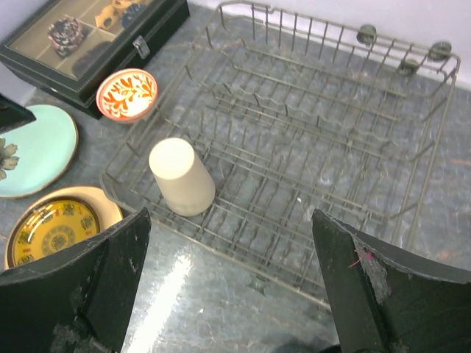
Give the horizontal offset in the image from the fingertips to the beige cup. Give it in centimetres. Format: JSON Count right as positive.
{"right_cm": -6.1}
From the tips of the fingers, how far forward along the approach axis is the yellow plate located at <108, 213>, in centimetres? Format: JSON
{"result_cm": 18.2}
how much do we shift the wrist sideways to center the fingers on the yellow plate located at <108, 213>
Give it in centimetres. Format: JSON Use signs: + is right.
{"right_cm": -20.5}
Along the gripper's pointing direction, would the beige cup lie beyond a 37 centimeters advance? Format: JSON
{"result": false}
